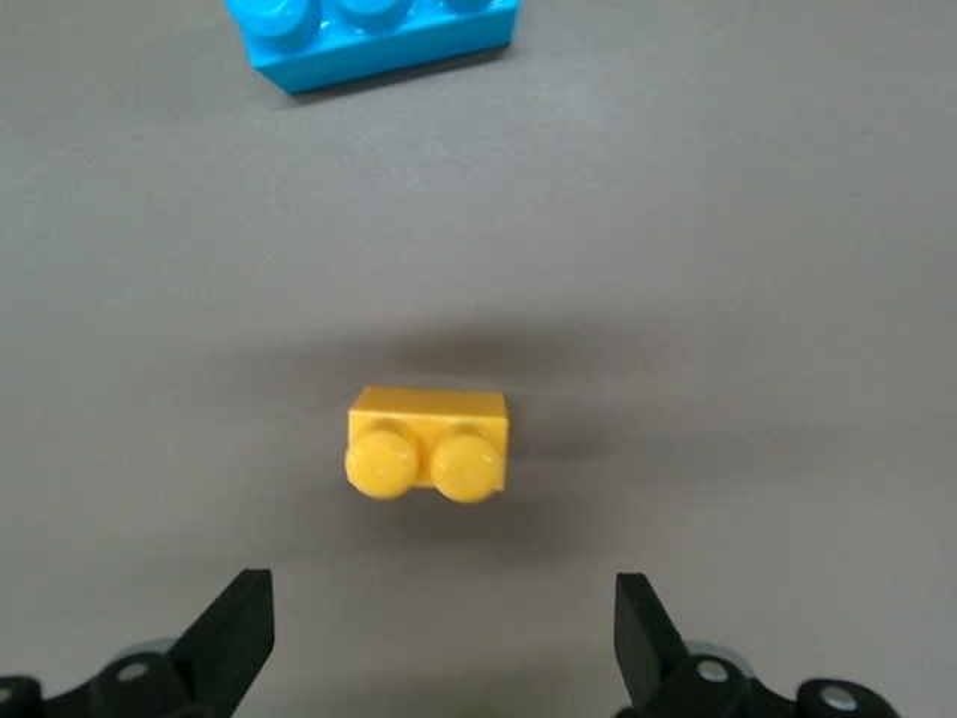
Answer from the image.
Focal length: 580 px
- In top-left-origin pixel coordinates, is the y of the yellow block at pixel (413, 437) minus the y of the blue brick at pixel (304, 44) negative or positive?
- Positive
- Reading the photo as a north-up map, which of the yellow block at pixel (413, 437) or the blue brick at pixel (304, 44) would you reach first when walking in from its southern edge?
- The yellow block
